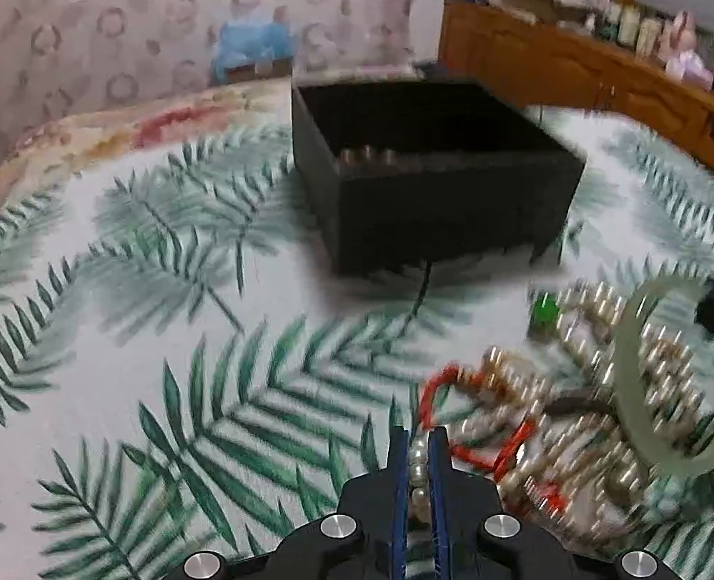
What's the depth to pixel x=369, y=396? 6.3 inches.
Would pixel x=662, y=371 be more than 10 inches from the camera in this shot? No.
the depth at pixel x=269, y=54? 68.9 inches.
What depth does the camera see pixel x=151, y=350 at? 6.9 inches.
